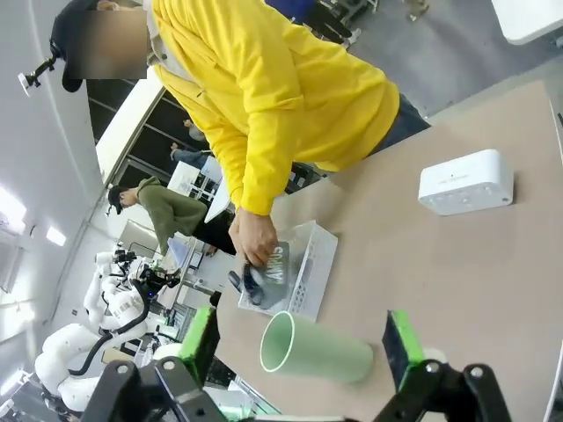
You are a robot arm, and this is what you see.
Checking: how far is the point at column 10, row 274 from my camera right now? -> 2.238 meters
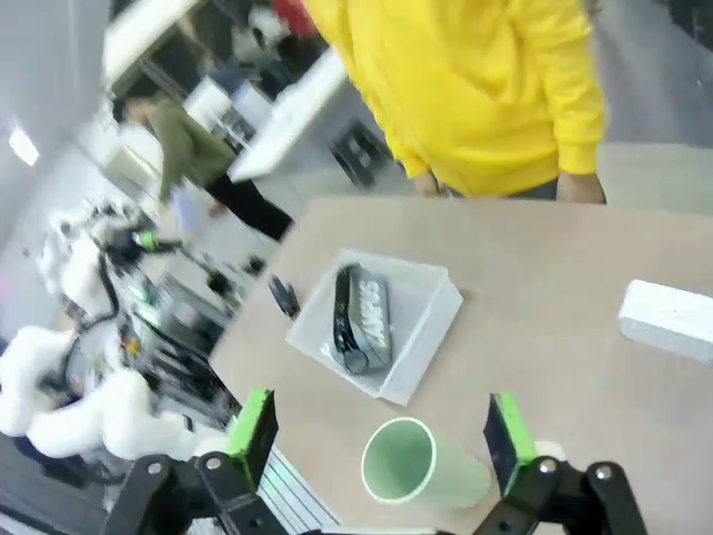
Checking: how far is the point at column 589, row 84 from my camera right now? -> 0.492 meters
